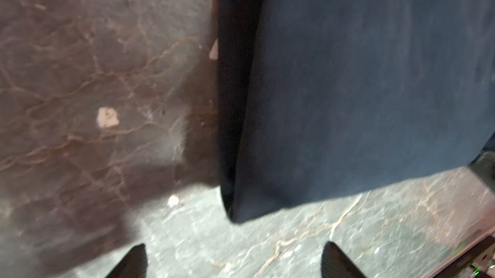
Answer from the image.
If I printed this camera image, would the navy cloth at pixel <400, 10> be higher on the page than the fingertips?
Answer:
Yes.
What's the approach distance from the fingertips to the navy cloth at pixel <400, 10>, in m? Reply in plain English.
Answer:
Along the tool axis, the navy cloth at pixel <400, 10> sits beyond the tool tip by 0.06 meters.
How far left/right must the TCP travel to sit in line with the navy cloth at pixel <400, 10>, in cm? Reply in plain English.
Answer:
The off-center distance of the navy cloth at pixel <400, 10> from the gripper centerline is 8 centimeters right.
